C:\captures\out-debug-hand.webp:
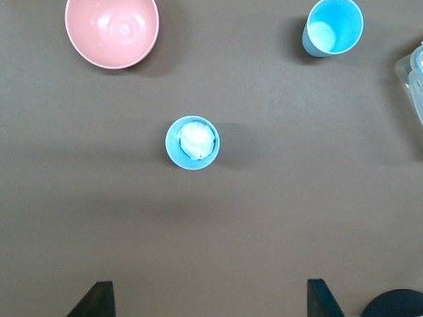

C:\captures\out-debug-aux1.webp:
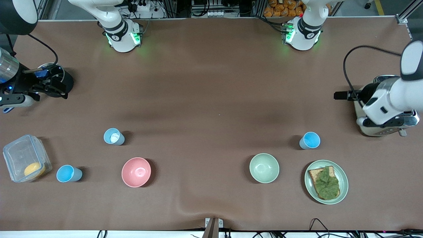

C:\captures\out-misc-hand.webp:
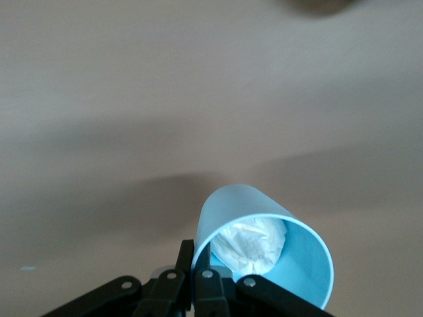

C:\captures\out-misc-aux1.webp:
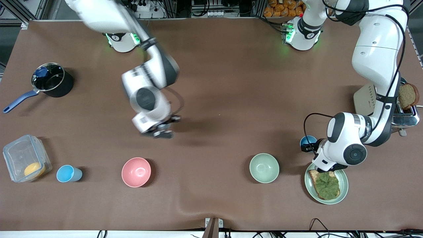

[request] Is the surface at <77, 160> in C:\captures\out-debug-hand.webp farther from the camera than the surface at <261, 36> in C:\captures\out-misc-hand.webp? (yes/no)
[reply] Yes
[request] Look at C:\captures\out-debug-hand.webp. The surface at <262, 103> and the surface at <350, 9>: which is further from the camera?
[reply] The surface at <262, 103>
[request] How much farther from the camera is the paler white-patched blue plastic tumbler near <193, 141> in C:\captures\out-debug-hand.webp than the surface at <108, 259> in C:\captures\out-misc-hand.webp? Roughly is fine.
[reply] 215 millimetres
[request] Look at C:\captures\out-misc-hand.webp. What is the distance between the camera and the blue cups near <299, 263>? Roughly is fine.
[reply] ~171 millimetres
